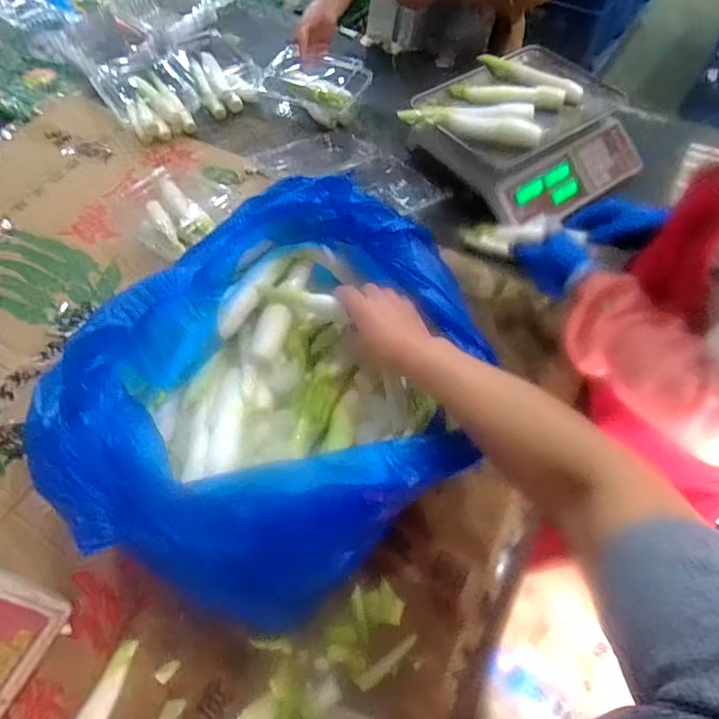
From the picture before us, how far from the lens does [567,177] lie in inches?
32.88

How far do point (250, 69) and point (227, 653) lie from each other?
1.046m

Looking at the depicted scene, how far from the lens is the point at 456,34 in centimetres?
113.8

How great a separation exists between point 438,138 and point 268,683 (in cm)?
82.0

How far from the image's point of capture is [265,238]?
1.890ft

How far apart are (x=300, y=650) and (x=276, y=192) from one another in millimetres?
499

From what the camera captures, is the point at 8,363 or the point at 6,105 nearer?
the point at 8,363

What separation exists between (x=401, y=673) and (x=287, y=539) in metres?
0.208

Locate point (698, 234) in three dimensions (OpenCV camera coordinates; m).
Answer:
(0.346, -0.128, 0.498)

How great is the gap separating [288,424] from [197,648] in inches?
9.98

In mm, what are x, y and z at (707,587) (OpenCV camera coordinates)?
(175, 115, 245)

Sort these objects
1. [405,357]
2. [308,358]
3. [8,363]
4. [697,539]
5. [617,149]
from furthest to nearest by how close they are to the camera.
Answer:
[617,149], [8,363], [308,358], [405,357], [697,539]

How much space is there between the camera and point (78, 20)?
111.1 cm

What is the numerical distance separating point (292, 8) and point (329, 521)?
51.50 inches

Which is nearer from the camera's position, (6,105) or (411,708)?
(411,708)

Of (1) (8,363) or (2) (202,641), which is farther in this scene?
(1) (8,363)

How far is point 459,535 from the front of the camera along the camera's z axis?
58.3 cm

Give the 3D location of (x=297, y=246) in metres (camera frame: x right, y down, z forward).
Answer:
(-0.078, -0.142, 0.615)

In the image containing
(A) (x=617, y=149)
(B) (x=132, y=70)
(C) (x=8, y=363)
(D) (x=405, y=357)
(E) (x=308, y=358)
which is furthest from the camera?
(B) (x=132, y=70)

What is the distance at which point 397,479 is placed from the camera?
0.458m

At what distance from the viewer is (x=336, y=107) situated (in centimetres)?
94.8

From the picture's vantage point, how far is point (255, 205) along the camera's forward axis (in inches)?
21.91

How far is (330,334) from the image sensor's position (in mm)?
620
